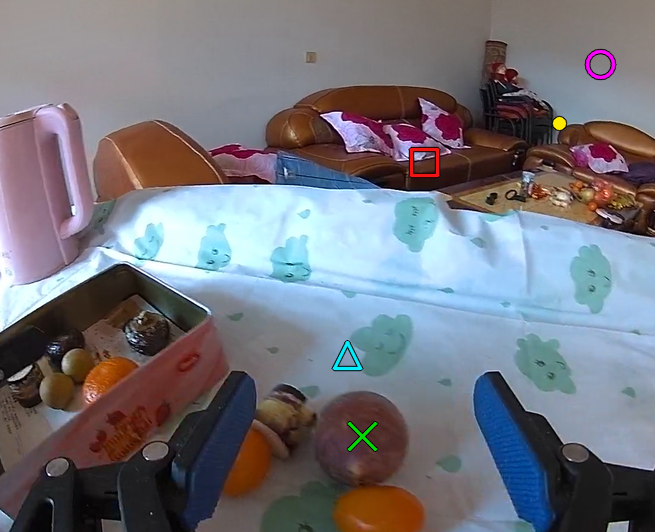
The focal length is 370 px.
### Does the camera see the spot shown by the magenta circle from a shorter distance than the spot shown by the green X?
Nope

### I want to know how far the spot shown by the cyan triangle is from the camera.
Roughly 10 in

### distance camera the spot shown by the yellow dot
Roughly 126 in

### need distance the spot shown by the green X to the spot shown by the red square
Roughly 92 in

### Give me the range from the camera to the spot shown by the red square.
Roughly 89 in

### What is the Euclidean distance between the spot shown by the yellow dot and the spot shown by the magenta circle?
Roughly 34 in

